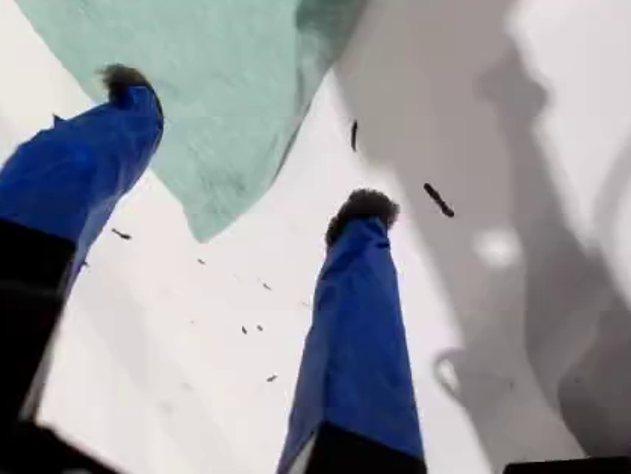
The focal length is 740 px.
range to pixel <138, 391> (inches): 15
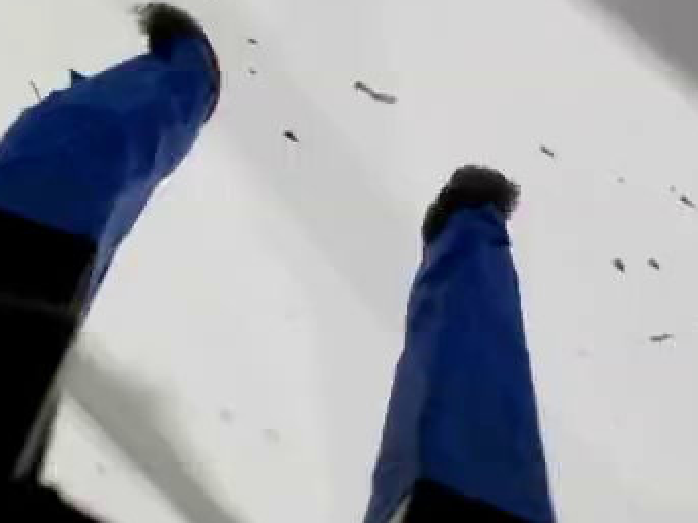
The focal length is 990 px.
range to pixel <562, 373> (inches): 11
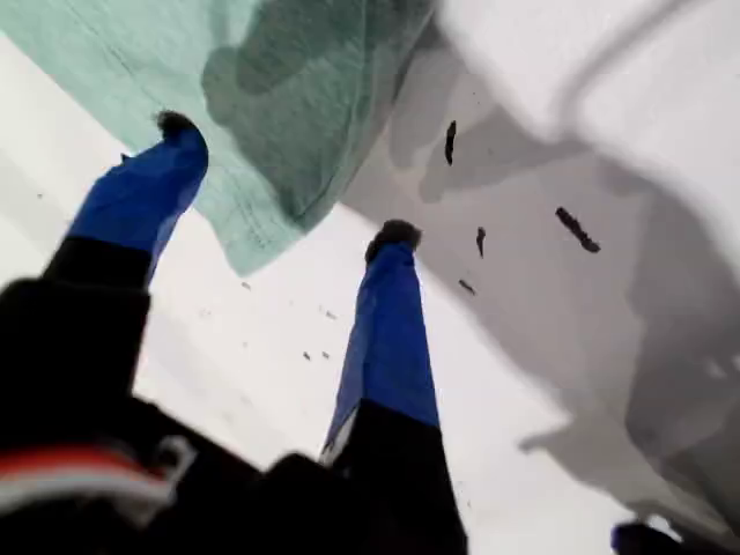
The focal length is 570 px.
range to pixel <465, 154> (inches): 6
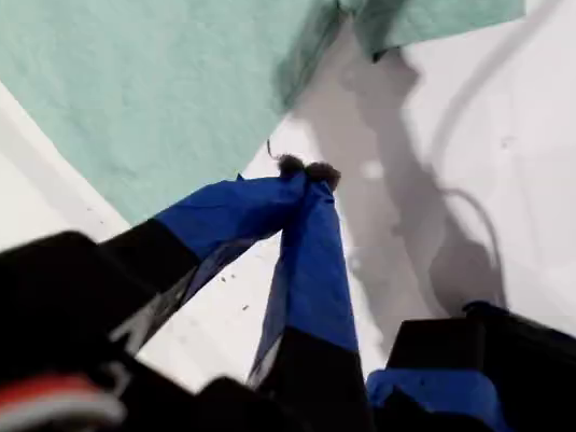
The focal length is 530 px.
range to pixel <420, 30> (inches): 10
